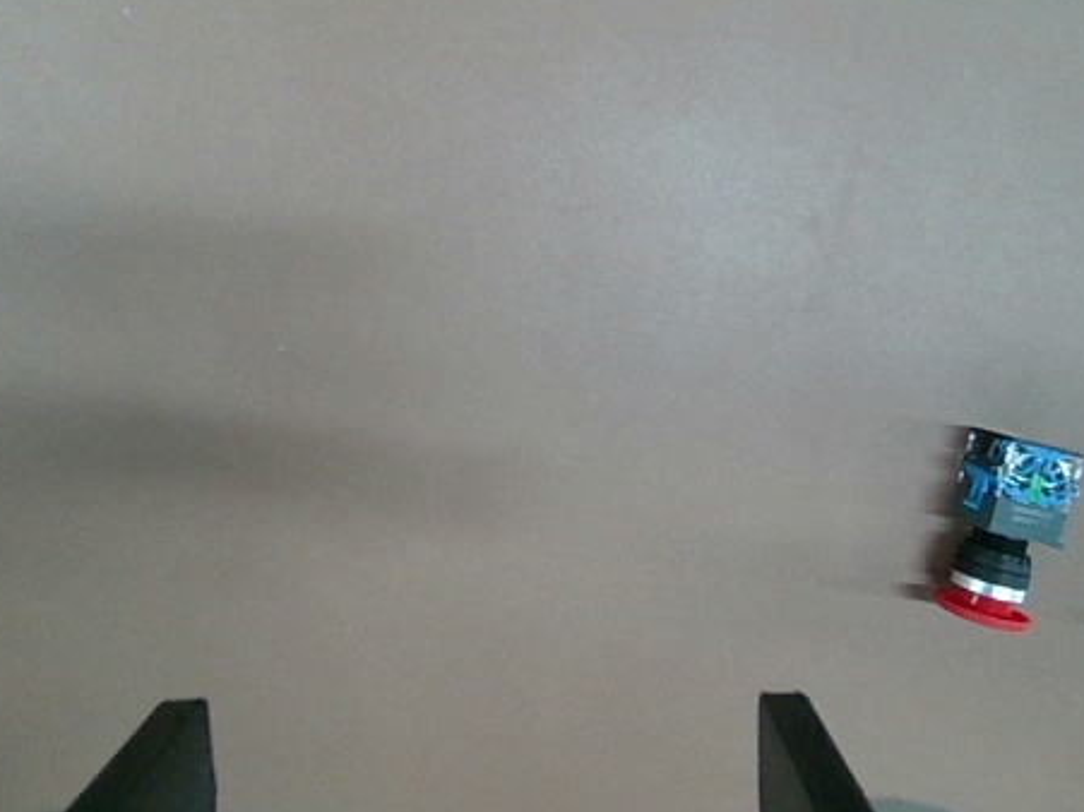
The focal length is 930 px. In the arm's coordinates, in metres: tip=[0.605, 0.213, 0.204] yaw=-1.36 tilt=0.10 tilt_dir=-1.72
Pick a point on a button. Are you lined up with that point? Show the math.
Button: pixel (1010, 524)
Where the gripper would land: (466, 449)
Offset right in the picture ~ 0.215 m
Offset up in the picture ~ -0.035 m
Picture right, in the arm's axes = (cos(yaw), sin(yaw)) = (cos(-1.36), sin(-1.36)) = (0.209, -0.978)
Picture up, in the arm's axes = (-sin(yaw), cos(yaw)) = (0.978, 0.209)
Move = offset right * picture right + offset up * picture up = 0.215 * (0.209, -0.978) + (-0.035) * (0.978, 0.209) = (0.011, -0.218) m
Target = tip + move = (0.605, 0.213) + (0.011, -0.218) = (0.616, -0.005) m
Distance to move = sqrt(0.011**2 + (-0.218)**2) = 0.218 m
Lined up (within 0.02 m)? 0.218 >= 0.02, so no
